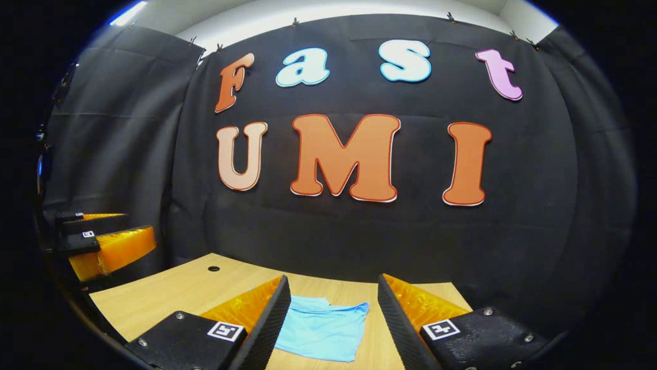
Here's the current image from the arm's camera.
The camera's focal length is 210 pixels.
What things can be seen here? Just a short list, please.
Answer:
Cutout letters, dark curtain, table, folded cloth, gripper fingers, square markers
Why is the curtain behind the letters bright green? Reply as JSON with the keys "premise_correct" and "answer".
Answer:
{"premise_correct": false, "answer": "The curtain behind the letters is black, not bright green."}
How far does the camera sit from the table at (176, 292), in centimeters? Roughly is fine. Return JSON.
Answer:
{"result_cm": 36}
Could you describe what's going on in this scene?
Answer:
A wide, fisheye view looks past two gripper fingers toward a light wood table with a piece of light blue fabric on it. Behind the table hangs a dark curtain decorated with big colourful letters spelling "Fast UMI". More orange and black gripper-like parts show at the left edge.
